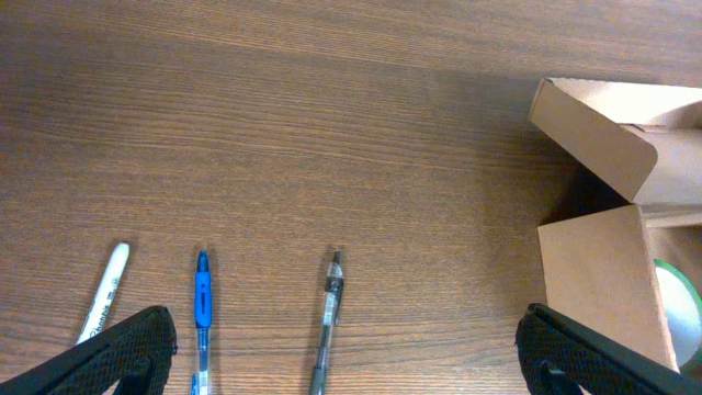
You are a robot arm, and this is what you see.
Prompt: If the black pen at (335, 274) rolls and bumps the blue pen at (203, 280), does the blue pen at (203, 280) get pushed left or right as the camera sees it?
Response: left

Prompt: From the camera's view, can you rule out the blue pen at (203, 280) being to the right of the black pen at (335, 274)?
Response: yes

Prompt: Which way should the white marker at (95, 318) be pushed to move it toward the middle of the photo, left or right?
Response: right

